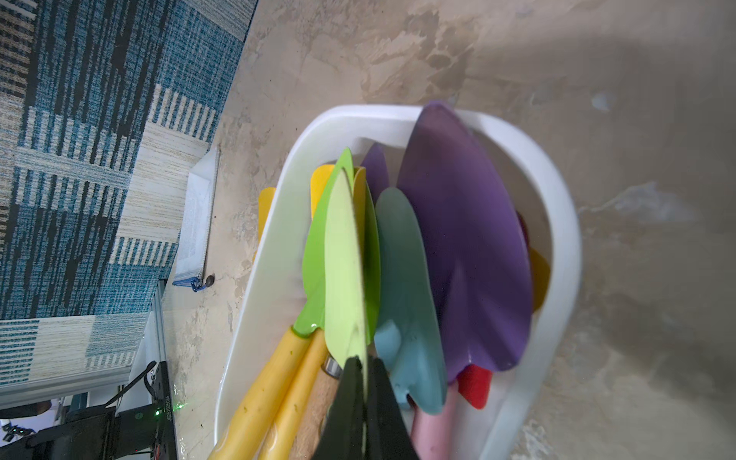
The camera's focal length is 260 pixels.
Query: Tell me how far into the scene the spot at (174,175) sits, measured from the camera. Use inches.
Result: 22.7 inches
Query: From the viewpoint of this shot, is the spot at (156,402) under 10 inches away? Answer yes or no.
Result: no
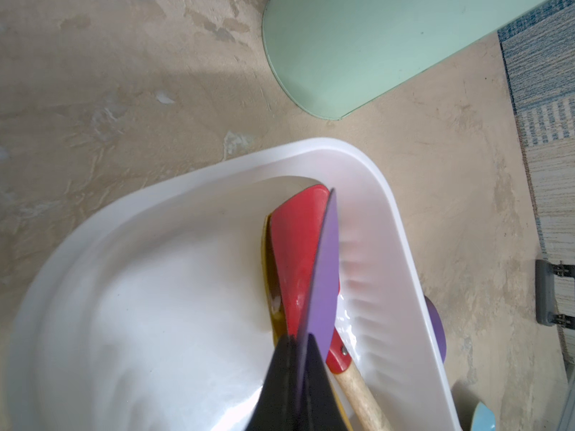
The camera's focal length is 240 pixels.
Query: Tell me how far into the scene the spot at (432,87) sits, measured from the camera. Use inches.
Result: 11.5 inches
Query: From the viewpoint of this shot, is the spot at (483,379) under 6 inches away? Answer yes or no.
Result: no
